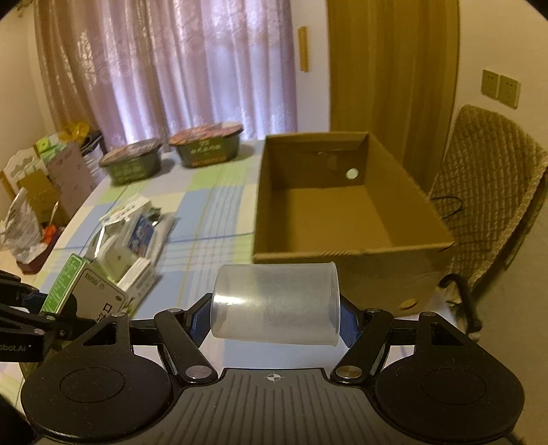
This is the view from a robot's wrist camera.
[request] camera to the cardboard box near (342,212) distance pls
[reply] The camera is 488mm from the cardboard box near (342,212).
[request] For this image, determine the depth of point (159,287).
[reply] Roughly 383mm from the viewpoint.
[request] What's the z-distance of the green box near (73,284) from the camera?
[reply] The depth is 142mm.
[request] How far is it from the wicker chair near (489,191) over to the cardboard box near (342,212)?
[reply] Around 520mm.
